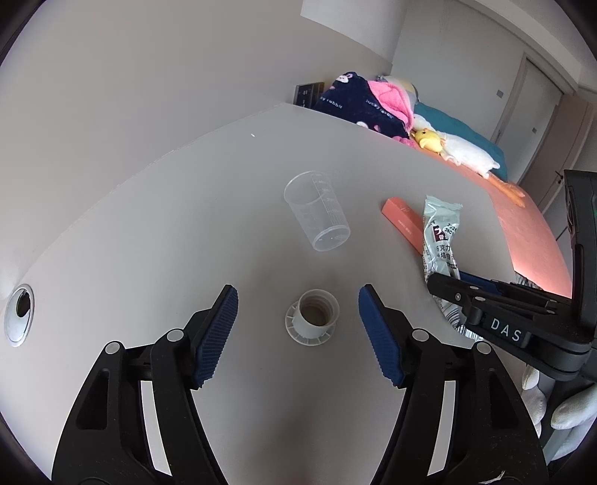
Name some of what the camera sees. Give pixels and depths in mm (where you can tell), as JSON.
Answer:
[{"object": "clear plastic measuring cup", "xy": [317, 210]}, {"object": "small white threaded cap", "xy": [312, 317]}, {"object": "flat pink box", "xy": [404, 221], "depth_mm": 209}]

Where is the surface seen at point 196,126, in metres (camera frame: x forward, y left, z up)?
(0.272, 0.145, 0.157)

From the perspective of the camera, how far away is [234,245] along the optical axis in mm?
173

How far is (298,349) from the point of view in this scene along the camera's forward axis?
12.9 centimetres

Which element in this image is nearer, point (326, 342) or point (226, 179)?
point (326, 342)

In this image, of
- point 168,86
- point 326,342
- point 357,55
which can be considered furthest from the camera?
point 357,55

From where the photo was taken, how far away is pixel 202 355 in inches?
2.61

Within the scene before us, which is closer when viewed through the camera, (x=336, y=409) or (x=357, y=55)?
(x=336, y=409)

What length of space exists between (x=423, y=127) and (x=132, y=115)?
65.84 inches

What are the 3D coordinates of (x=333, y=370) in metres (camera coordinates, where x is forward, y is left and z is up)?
(0.122, -0.020, -0.080)

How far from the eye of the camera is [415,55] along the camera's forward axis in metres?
1.786

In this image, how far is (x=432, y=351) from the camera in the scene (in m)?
0.063

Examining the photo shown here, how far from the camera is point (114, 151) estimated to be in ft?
0.565

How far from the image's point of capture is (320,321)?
0.473 feet

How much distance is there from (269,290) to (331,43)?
691 mm

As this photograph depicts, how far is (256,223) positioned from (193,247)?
0.057 m

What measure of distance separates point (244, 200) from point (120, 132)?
0.531ft

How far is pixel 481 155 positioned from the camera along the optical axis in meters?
1.181
